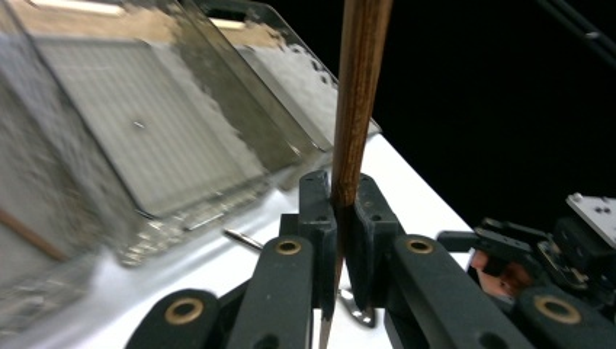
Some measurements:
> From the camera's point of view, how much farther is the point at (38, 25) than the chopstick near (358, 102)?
23.1 cm
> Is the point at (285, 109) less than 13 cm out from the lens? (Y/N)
N
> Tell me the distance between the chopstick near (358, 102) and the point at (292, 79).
44.6 cm
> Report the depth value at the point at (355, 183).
8.5 cm
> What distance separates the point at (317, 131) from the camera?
47.8 cm
